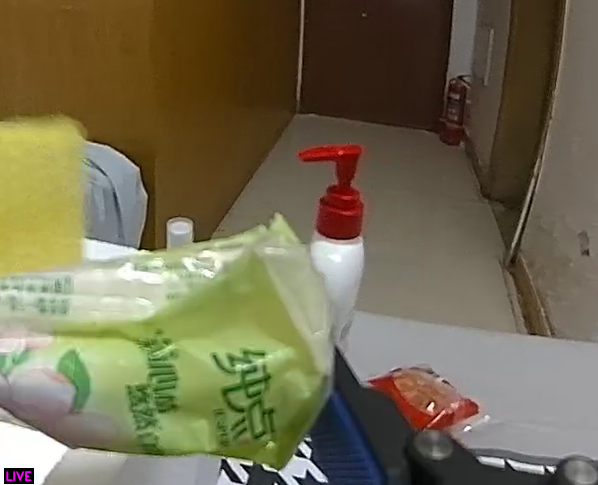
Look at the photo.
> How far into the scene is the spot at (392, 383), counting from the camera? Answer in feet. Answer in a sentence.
The distance between the lens and the spot at (392, 383) is 1.3 feet.
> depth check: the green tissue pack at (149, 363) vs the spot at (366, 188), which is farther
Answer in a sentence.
Depth comparison of the green tissue pack at (149, 363) and the spot at (366, 188): the farther is the spot at (366, 188).
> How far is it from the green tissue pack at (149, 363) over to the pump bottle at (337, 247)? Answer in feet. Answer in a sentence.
The real-world distance between the green tissue pack at (149, 363) and the pump bottle at (337, 247) is approximately 0.8 feet.
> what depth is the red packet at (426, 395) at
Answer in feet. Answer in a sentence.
Measured from the camera, the red packet at (426, 395) is 1.3 feet away.
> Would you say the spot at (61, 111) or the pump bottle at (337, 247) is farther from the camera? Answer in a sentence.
Between the spot at (61, 111) and the pump bottle at (337, 247), the object deeper in the scene is the spot at (61, 111).
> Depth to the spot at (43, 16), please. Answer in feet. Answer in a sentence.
In camera coordinates, the spot at (43, 16) has a depth of 4.2 feet.
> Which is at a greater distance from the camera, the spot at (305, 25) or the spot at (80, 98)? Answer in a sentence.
Checking the spot at (305, 25) against the spot at (80, 98), the farther from the camera turns out to be the spot at (305, 25).
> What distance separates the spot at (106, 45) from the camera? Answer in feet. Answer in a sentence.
The spot at (106, 45) lies at roughly 4.2 feet from the camera.
